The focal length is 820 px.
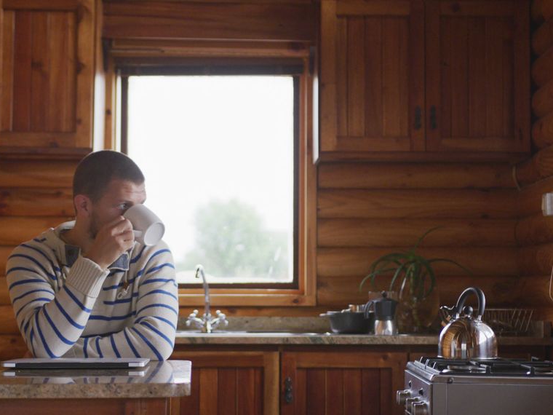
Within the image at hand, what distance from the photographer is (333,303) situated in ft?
12.6

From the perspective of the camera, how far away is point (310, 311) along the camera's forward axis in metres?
3.84

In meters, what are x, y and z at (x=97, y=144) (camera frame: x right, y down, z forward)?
(-0.81, -0.29, 3.70)

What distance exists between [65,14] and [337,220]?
1547 mm

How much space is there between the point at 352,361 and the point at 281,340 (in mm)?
297

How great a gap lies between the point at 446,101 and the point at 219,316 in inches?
54.9

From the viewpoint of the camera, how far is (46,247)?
2288 millimetres

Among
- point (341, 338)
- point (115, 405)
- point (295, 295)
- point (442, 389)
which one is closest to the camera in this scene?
point (115, 405)

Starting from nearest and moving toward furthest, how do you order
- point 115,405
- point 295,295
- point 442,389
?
point 115,405 < point 442,389 < point 295,295

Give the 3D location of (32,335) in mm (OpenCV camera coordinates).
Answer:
(-616, 322, 2059)

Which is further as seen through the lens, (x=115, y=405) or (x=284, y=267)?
(x=284, y=267)

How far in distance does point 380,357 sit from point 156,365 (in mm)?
1480

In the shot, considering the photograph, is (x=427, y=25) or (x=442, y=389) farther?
(x=427, y=25)

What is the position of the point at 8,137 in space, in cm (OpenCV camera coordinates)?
(-116, -30, 353)

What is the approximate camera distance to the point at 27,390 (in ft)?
5.17

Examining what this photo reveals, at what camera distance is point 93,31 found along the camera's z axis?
3.59 m

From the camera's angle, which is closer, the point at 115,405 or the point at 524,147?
the point at 115,405

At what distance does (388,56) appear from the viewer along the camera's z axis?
3628 mm

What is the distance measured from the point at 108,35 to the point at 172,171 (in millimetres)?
723

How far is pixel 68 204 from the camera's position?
383 centimetres

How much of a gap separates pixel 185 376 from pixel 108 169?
0.78m

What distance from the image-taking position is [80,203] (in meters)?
2.32

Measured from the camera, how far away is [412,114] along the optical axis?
3.60m
